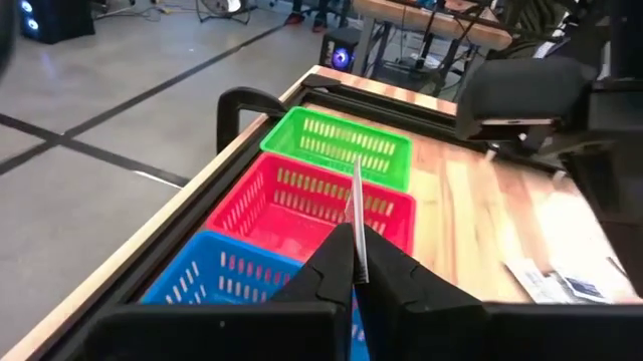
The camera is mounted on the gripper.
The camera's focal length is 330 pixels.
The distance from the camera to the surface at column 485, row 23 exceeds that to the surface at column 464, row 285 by 122.0 cm.
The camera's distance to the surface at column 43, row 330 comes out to 20.5 cm.
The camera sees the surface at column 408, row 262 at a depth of 7.6 cm.
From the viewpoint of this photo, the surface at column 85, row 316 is 21.1 cm away.
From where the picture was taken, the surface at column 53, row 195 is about 137.2 cm away.
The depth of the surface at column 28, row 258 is 113.2 cm.
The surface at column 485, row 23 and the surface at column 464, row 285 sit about 161.8 cm from each other.
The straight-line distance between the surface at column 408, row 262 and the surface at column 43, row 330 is 24.8 cm.
